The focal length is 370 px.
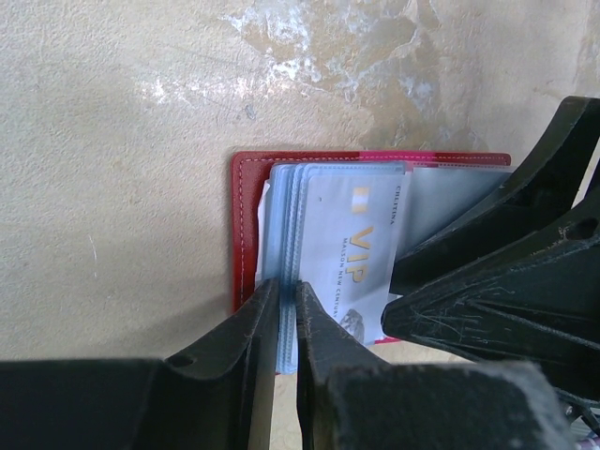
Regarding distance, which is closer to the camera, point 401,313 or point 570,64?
point 401,313

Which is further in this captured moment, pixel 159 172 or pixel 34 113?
pixel 159 172

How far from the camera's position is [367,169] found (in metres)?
0.151

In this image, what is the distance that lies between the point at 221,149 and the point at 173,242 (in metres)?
0.039

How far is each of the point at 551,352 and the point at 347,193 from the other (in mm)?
99

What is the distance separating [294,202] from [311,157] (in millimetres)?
24

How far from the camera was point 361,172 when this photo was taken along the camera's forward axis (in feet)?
0.491

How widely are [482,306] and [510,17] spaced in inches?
6.17

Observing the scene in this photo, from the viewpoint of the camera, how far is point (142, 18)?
0.370 ft

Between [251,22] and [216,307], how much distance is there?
11.0 cm

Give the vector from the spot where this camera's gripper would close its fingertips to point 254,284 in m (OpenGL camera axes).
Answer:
(-0.013, 0.001, -0.006)

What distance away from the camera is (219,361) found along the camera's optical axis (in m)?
0.077

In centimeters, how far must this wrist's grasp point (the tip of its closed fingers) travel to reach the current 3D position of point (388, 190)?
6.1

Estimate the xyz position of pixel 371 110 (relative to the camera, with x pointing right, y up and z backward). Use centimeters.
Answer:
(2.9, 5.3, -16.3)

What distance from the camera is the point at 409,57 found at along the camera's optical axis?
0.166 meters

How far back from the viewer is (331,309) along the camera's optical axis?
10.9cm

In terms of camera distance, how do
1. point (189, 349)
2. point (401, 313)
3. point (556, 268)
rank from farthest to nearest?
point (401, 313) → point (556, 268) → point (189, 349)

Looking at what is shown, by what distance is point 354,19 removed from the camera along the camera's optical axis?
14.8cm

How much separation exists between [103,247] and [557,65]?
26.6cm

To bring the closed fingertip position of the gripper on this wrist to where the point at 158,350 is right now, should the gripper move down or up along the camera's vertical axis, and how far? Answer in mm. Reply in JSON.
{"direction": "down", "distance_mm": 24}

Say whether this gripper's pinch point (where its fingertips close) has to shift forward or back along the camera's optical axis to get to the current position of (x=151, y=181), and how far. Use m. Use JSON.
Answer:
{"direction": "back", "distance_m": 0.022}

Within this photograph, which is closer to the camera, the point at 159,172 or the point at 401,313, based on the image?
the point at 159,172

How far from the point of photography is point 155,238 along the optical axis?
13.2 cm

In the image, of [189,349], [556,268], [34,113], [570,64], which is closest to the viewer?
[189,349]

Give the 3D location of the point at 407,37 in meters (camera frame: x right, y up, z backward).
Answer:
(0.046, 0.085, -0.163)

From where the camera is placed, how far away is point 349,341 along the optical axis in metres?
0.088

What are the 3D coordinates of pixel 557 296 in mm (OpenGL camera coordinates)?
(90, -25, -130)
